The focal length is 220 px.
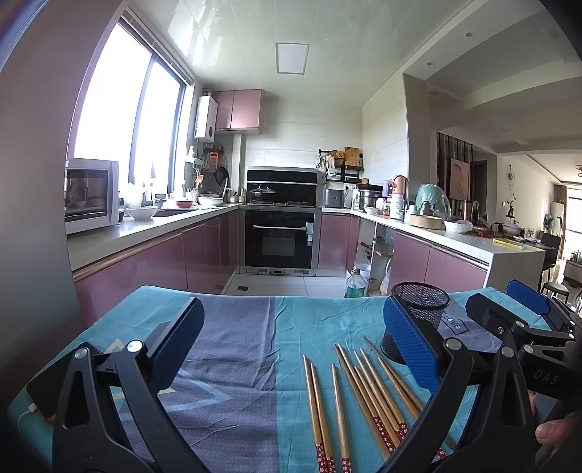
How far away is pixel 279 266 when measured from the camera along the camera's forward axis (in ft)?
8.016

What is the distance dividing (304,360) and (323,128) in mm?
2897

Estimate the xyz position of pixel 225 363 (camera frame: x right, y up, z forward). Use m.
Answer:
(-0.085, -0.160, 0.237)

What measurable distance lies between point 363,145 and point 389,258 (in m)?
1.699

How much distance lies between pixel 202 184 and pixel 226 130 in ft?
2.377

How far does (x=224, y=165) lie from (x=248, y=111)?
747 millimetres

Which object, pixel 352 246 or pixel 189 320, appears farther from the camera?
pixel 352 246

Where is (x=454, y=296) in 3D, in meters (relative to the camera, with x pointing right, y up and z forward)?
(0.385, -0.148, 0.420)

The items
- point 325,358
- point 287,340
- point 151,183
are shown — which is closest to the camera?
point 325,358

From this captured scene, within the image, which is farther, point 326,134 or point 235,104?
point 326,134

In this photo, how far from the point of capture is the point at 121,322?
26.3 centimetres

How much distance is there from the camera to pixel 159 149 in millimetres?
1700

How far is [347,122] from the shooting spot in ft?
8.751

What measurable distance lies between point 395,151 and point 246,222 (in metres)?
1.674

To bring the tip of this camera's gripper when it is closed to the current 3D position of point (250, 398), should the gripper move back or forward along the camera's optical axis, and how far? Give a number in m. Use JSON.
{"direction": "forward", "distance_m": 0.055}

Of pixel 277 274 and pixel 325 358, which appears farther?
pixel 277 274

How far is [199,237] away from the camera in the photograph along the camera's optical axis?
1230mm

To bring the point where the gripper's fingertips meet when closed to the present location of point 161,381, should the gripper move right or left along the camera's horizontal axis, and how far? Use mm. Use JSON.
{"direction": "left", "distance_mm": 49}

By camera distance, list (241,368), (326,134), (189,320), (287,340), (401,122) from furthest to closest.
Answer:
(326,134) → (401,122) → (287,340) → (241,368) → (189,320)

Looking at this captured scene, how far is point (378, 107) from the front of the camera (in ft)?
6.946

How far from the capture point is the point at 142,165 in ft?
4.836

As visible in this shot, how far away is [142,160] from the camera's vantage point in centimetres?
144.7

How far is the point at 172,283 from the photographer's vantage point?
86.3 cm

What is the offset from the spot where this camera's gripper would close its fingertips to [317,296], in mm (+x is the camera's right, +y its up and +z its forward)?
(223, -532, 1862)

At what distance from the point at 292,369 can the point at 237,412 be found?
0.306ft

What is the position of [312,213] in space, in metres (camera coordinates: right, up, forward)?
(0.198, 0.220, 2.338)

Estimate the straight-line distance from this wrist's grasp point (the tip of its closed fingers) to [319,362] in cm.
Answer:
18.2
